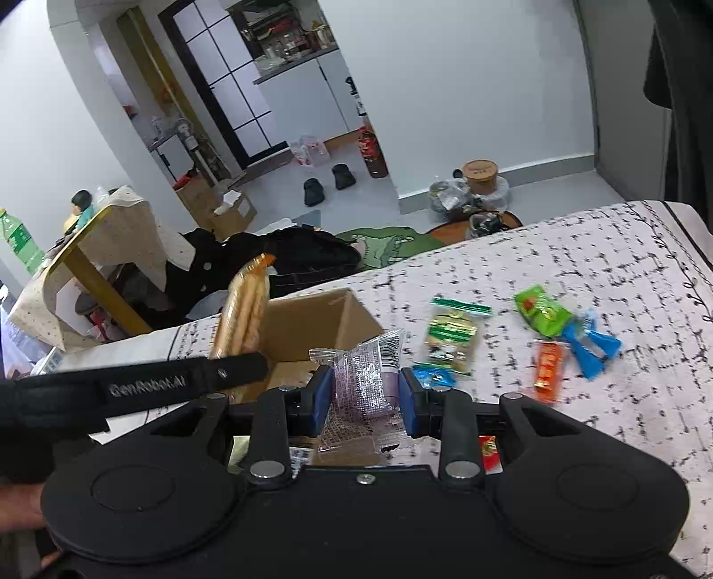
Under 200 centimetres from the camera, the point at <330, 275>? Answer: Yes
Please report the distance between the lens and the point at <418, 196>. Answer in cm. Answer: 134.3 centimetres
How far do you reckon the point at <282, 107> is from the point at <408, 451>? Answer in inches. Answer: 99.3 inches
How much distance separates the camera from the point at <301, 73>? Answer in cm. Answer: 196.9 centimetres
